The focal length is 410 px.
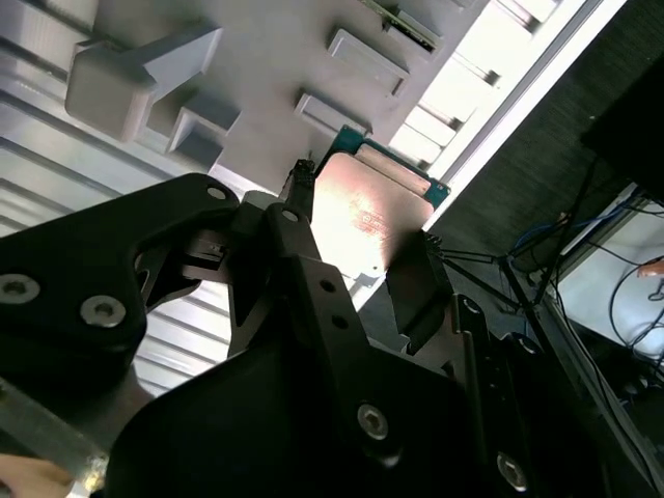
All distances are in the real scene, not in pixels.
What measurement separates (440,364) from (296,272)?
0.04 metres

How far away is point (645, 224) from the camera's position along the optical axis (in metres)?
1.16

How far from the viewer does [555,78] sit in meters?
0.29

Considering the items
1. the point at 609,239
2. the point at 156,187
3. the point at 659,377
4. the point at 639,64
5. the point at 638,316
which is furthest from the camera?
the point at 659,377

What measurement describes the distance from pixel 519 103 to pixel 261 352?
0.986 ft

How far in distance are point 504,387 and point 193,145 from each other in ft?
0.91

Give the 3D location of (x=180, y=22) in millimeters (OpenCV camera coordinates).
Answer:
(-101, -151, 273)

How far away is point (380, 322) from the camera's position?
1608 mm

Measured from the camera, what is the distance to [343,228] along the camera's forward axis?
14.7 centimetres

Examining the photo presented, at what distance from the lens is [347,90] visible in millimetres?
295

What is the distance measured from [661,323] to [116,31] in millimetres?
1730

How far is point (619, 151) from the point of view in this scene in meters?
1.04

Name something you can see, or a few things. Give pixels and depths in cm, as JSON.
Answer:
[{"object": "cpu", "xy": [374, 213], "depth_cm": 14.4}]

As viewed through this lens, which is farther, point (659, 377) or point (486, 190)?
point (659, 377)

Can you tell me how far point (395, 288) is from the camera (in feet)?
0.49

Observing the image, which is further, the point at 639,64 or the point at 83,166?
the point at 639,64

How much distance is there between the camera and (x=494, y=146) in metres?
0.32

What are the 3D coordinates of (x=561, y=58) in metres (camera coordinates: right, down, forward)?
(0.161, -0.131, 0.284)
